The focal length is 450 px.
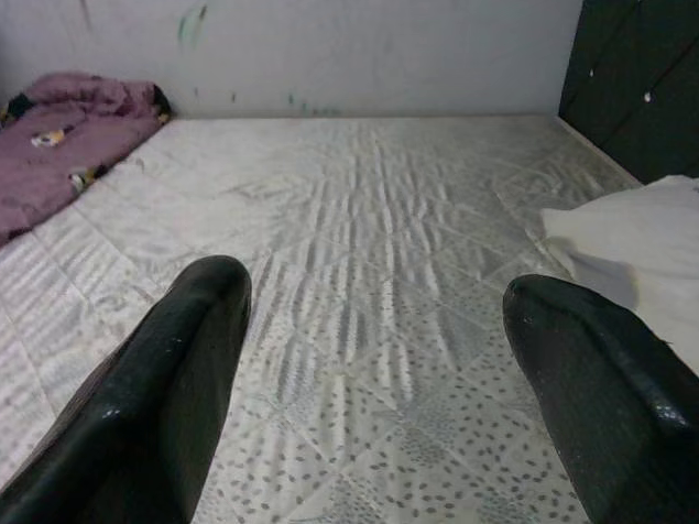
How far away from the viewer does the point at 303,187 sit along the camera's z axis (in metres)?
1.017

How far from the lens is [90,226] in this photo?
895 millimetres

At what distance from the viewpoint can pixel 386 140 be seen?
126.0 cm

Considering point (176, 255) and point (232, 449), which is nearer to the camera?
point (232, 449)

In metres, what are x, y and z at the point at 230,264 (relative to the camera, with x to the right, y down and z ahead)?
(-0.026, 0.001, 0.097)

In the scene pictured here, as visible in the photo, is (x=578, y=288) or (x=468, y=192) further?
(x=468, y=192)

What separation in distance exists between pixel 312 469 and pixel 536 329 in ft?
1.402

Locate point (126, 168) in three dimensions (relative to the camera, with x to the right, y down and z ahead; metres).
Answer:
(-0.574, -0.239, 1.137)

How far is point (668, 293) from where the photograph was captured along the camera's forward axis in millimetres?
501

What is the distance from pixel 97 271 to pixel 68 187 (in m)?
0.364

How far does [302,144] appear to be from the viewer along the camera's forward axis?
4.092 ft

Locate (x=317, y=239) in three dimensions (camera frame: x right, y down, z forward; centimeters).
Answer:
(-6.0, -4.2, 83.1)

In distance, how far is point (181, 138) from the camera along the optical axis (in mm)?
1312

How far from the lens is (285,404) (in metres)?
0.526

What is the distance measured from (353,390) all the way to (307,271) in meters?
0.259

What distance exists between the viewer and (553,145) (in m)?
1.195

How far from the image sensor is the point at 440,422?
1.648ft

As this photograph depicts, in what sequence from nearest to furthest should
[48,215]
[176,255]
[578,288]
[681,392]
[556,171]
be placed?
[681,392] < [578,288] < [176,255] < [48,215] < [556,171]

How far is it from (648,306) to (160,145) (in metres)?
1.226

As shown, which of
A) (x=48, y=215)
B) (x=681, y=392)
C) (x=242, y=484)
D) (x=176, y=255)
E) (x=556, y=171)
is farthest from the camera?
(x=556, y=171)

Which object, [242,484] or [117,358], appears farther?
[242,484]

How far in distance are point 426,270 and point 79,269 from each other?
0.599 m

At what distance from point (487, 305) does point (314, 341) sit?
0.266m
